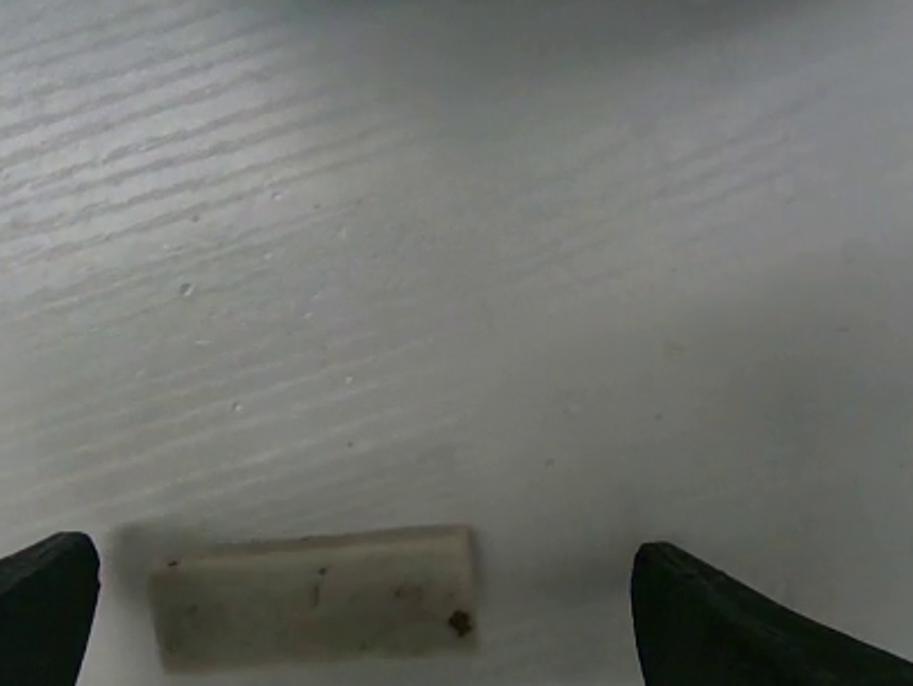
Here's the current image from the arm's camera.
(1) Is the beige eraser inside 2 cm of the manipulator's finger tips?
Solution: yep
